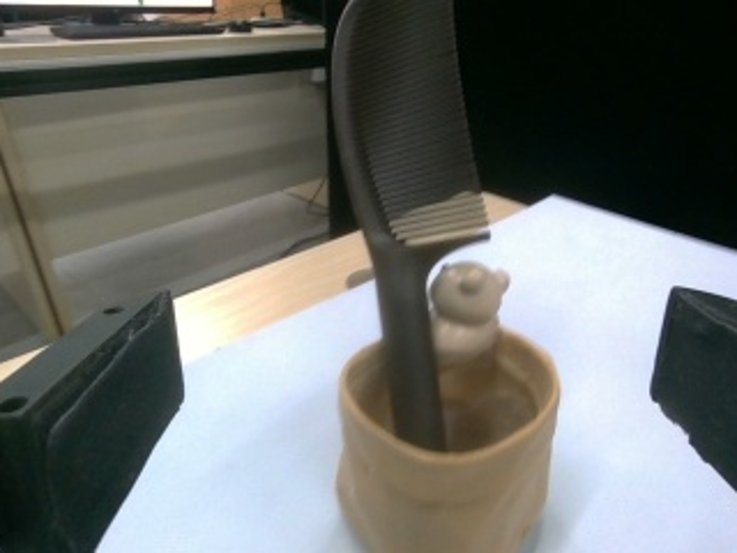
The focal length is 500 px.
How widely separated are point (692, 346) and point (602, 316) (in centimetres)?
28.1

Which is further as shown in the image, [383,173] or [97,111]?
[97,111]

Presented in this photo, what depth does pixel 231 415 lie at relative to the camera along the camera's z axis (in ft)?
0.827

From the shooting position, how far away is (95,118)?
1.186 metres

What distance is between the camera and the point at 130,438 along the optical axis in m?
0.075

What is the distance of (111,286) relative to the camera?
1545 mm

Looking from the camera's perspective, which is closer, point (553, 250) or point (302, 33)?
point (553, 250)

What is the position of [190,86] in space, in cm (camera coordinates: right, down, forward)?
(-47.1, -50.1, 131.1)

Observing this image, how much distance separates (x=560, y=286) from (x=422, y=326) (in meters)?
0.235

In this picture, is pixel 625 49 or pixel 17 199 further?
pixel 17 199

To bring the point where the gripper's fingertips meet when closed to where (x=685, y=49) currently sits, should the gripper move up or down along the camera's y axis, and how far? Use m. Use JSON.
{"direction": "up", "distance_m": 0.349}

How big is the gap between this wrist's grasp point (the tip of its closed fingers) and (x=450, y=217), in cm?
6.9

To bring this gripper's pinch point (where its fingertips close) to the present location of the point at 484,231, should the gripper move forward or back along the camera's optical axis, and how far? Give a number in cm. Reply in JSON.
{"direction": "forward", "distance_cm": 5.7}

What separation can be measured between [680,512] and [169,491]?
220 mm

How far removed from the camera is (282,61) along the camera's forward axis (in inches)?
42.53

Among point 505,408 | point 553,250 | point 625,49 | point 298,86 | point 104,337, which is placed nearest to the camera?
point 104,337

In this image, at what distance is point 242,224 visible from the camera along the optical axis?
1962mm

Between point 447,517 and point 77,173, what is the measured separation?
131.8 cm

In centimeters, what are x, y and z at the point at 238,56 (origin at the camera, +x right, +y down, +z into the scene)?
(-26.1, -44.1, 99.8)

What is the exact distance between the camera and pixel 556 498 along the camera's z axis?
0.218 m

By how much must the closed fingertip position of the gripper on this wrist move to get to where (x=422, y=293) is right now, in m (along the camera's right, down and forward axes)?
(0.010, -0.001, 0.063)

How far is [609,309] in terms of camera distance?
13.67 inches

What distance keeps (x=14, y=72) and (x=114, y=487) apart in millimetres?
894

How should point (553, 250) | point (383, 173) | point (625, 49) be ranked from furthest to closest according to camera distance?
point (625, 49) > point (553, 250) > point (383, 173)

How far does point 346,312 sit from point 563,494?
0.168 m

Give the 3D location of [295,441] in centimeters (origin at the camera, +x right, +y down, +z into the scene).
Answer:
(-3.5, 7.9, 24.0)

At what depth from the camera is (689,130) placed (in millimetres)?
779
